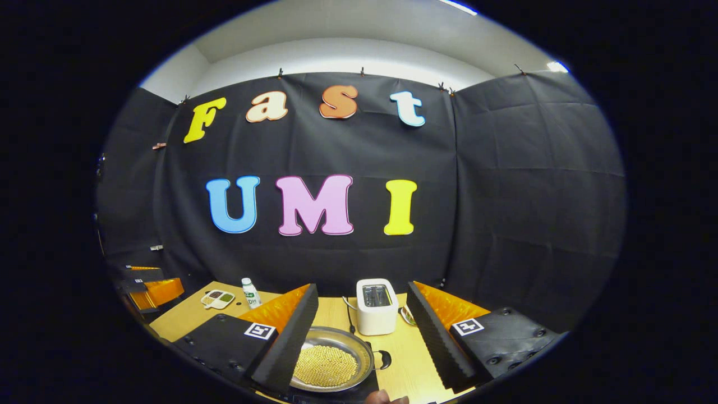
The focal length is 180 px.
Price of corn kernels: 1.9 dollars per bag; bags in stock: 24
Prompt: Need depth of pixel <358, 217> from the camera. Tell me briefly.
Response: 890 millimeters.

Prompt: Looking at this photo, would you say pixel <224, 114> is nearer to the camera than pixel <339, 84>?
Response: Yep.

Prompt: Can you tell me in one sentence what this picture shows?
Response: A fisheye view shows an open gripper over a table with a pan of small yellowish pieces and a white appliance, in front of a black curtain with colourful letters.

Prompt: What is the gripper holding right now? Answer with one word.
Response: Nothing

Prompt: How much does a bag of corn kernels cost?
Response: A bag of corn kernels costs 1.9 dollars.

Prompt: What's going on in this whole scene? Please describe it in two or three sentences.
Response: A gripper with orange and black jaws is open above a light wooden table that holds a metal pan of small yellowish pieces, a white appliance and a small white bottle. Behind the table hangs a black curtain decorated with large colourful letters spelling "Fast UMI". The view is round and strongly curved, with black around the edges.

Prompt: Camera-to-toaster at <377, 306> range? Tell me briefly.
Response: Somewhere near 461 millimeters.

